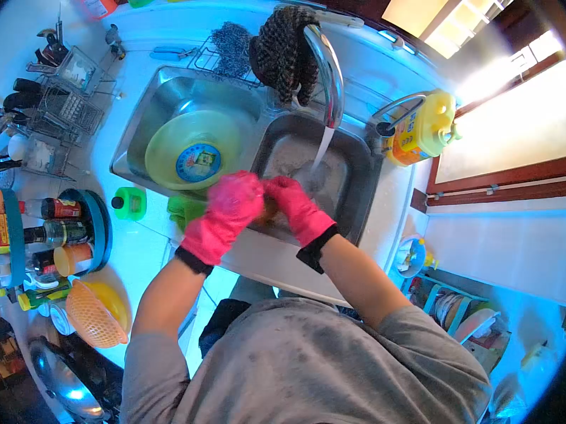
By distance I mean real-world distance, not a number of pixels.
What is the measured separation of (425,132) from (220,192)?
1.340 feet

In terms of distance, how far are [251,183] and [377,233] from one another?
1.141ft

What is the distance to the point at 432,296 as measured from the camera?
1.007m

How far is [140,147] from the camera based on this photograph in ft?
1.781

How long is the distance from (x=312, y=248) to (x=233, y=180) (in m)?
0.187

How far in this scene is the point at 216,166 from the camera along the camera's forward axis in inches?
26.32

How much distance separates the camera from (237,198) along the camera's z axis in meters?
0.344

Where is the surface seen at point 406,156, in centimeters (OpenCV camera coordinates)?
(29.0, -12.7, 43.5)

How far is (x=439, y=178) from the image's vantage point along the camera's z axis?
4.259 ft

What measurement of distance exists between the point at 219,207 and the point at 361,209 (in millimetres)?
382

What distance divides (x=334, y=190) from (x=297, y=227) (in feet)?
1.143

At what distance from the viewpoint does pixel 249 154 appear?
1.811 ft

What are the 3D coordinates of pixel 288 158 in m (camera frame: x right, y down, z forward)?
(0.019, -0.171, 0.680)

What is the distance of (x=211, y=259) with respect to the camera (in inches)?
12.65

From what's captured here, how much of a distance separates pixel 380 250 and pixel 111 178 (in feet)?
2.495

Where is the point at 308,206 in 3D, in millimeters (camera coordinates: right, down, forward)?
(48, -10, 402)

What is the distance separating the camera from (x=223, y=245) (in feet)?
1.103

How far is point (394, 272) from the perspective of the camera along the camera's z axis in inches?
43.29
